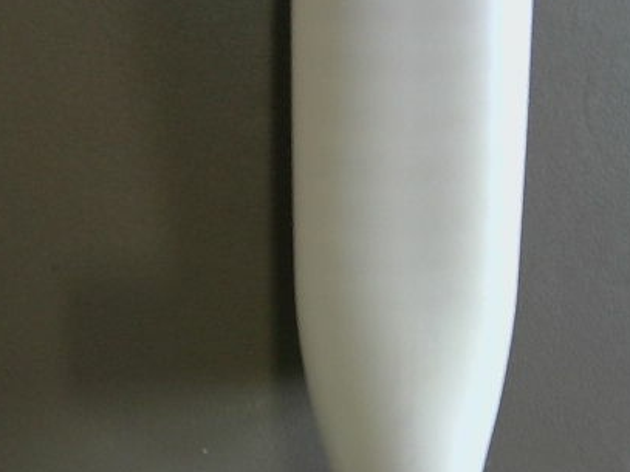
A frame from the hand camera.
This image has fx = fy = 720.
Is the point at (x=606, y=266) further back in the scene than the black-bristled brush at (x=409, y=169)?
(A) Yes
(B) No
(A)
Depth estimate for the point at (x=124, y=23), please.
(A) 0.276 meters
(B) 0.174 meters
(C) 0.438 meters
(B)
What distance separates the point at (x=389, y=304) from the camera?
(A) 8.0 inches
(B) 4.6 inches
(B)
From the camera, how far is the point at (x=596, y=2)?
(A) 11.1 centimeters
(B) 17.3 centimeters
(B)
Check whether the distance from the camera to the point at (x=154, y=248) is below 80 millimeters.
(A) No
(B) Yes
(A)
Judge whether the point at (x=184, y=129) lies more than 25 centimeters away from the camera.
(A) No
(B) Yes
(A)
